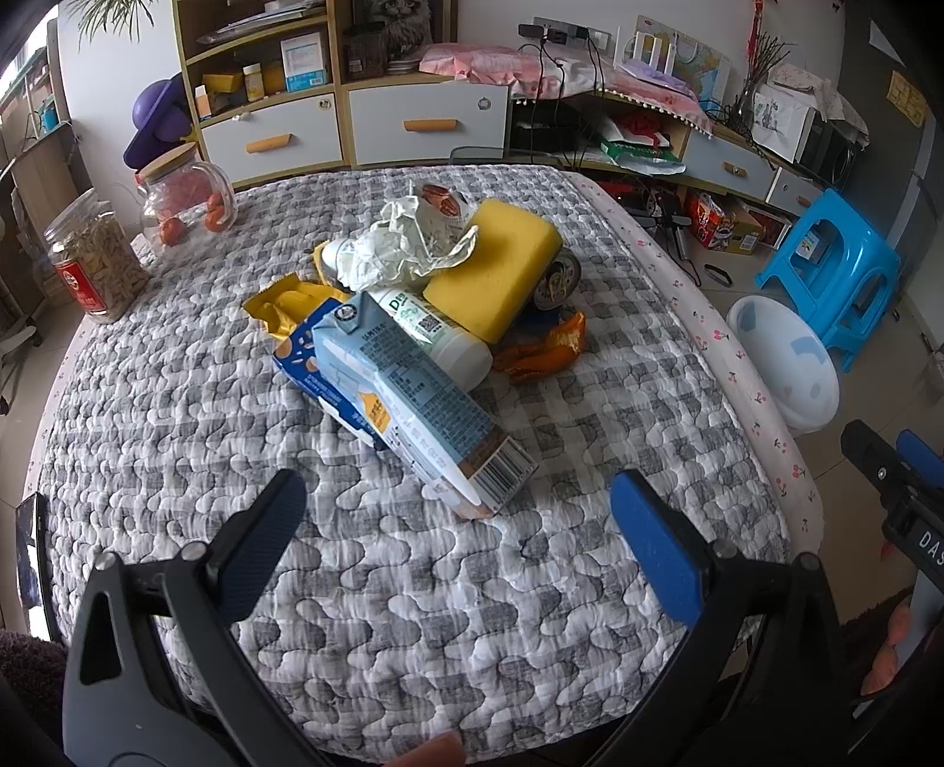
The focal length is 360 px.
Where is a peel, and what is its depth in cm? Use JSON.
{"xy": [549, 351], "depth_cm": 23.9}
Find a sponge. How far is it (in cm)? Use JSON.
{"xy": [502, 265], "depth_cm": 21.3}
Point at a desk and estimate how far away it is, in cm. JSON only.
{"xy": [413, 620], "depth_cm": 15.0}
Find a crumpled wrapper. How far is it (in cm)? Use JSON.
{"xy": [407, 242], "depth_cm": 20.5}
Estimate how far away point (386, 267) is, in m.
0.230
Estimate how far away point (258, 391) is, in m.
0.227
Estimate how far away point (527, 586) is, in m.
0.161
